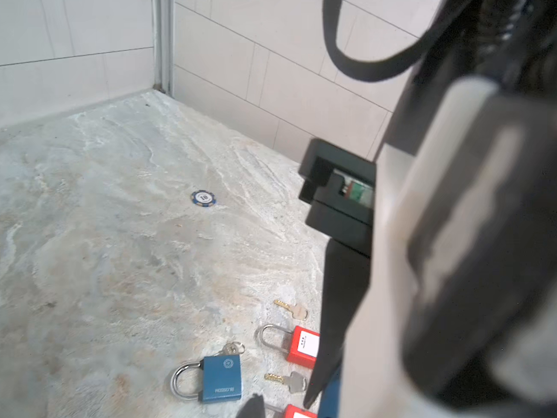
**Question:** How much approach distance remains between the fingertips and the ringed key near column 232, row 348?
**Answer:** The gripper's remaining advance to be level with the ringed key near column 232, row 348 is 19.5 centimeters.

**Question:** How far left or right should I steer the arm to line up with the ringed key near column 232, row 348?
**Answer:** Taken left-right from the claw, the ringed key near column 232, row 348 is located 9.4 centimeters left.

